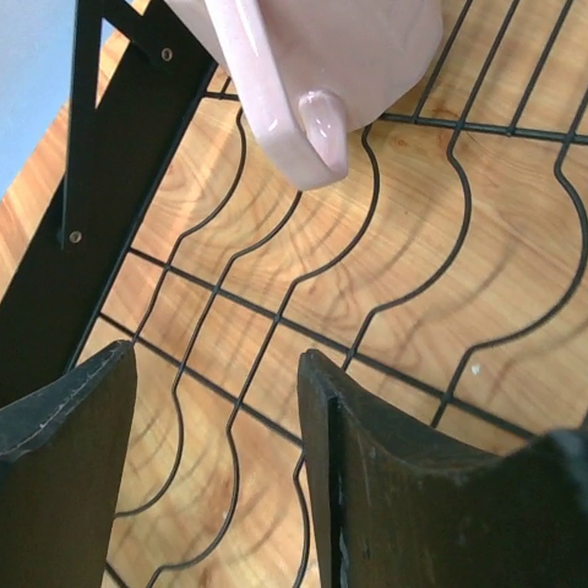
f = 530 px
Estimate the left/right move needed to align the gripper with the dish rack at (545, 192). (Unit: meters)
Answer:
Right: 0.116 m
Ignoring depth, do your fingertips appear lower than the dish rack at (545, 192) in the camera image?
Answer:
Yes
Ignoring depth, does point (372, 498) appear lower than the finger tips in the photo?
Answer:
Yes
